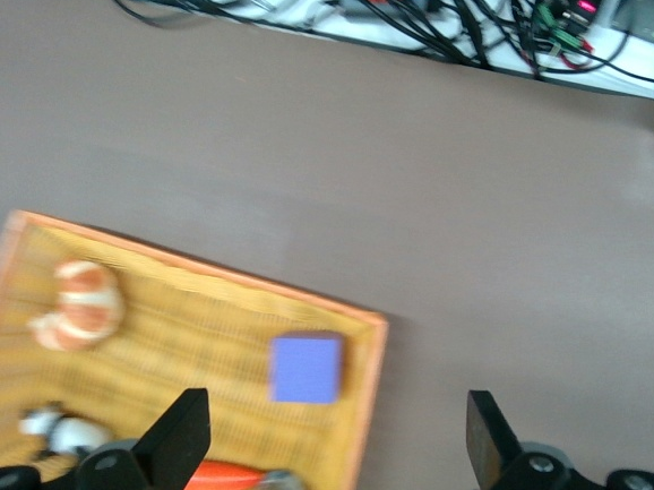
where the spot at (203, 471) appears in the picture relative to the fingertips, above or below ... below
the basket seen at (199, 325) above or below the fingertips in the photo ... above
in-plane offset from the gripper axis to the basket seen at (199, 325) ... 17.4 centimeters to the left and 4.9 centimeters down
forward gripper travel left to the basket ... 31.6 centimeters
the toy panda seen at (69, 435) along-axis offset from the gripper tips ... 27.8 centimeters
